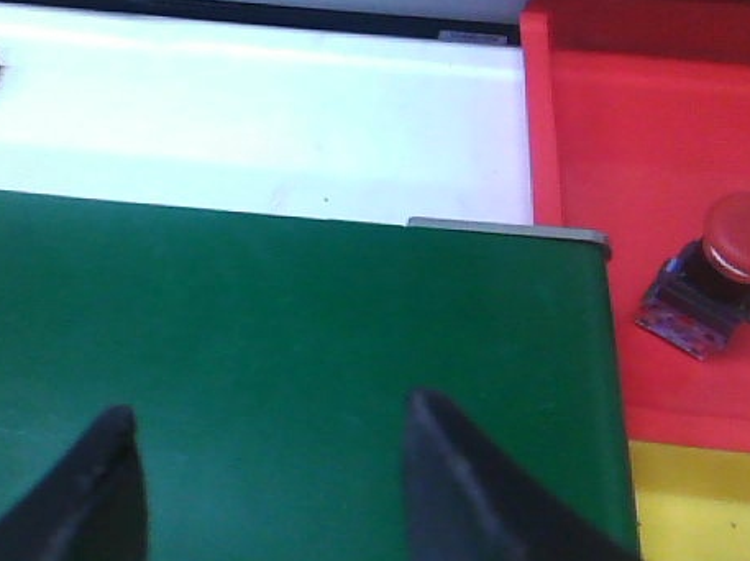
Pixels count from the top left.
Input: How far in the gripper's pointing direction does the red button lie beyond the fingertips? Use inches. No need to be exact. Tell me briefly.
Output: 8 inches.
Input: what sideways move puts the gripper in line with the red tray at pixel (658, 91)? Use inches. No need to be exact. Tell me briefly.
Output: 8 inches to the right.
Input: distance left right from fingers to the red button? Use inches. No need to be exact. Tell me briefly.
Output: Looks like 7 inches to the right.
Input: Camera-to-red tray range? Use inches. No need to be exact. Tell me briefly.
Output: Estimated at 18 inches.
